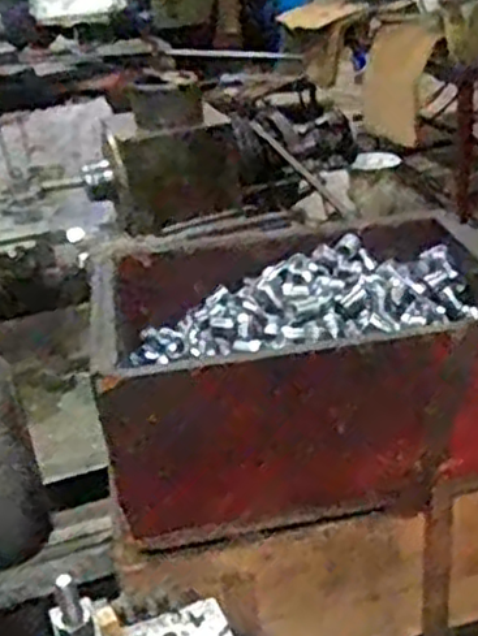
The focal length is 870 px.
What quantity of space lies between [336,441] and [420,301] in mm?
163

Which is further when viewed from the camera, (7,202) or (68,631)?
(7,202)

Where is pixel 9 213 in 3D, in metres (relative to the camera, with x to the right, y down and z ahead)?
(-0.341, -0.154, 1.343)

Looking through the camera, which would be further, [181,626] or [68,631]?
[181,626]

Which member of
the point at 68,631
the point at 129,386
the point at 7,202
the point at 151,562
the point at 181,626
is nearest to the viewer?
the point at 68,631

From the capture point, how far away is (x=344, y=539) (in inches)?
27.92

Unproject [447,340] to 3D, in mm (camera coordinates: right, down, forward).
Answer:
(157, 17, 642)

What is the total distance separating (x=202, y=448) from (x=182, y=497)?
4.4 cm

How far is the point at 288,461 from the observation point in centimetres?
66.7

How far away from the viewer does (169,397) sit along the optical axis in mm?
631

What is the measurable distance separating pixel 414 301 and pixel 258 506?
225 millimetres

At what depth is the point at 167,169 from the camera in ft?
4.41

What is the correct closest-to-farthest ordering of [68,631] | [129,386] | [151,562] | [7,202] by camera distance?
[68,631]
[129,386]
[151,562]
[7,202]

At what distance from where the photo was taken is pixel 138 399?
62.9cm

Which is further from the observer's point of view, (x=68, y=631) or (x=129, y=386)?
(x=129, y=386)

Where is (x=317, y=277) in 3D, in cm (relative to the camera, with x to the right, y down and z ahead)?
(7.1, -3.6, 77.9)

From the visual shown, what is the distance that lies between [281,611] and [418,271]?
0.33 m

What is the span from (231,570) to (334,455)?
0.13 meters

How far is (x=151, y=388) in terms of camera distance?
0.63 meters

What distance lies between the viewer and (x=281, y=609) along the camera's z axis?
28.75 inches

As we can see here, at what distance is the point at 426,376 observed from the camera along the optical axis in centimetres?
65.8

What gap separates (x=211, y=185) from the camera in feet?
4.41

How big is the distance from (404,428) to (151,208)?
795mm
